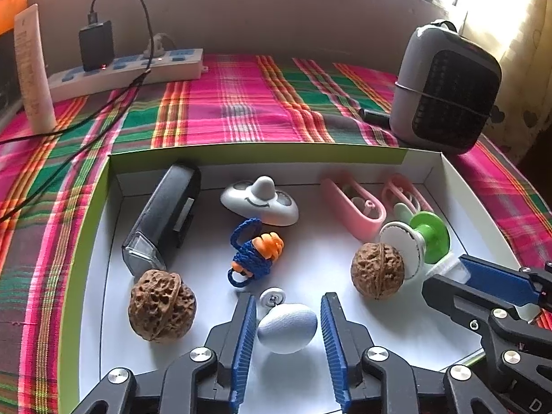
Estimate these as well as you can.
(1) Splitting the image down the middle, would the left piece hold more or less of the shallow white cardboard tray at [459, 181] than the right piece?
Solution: less
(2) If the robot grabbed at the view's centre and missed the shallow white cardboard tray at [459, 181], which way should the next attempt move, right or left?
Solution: right
